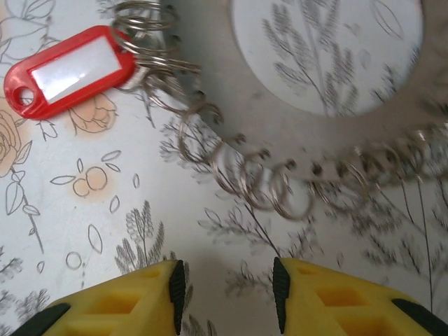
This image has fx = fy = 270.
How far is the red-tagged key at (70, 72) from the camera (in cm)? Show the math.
Actual span ≈ 4.5 cm
Endpoints: (8, 102), (120, 49)
Span in the image = sqrt((120 - 8)^2 + (102 - 49)^2) = 124 px
Depth = focal length * actual span / span in the image = 270 * 4.5 / 124 = 9.8 cm
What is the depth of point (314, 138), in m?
0.11
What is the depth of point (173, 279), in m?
0.08
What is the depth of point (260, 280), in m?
0.11
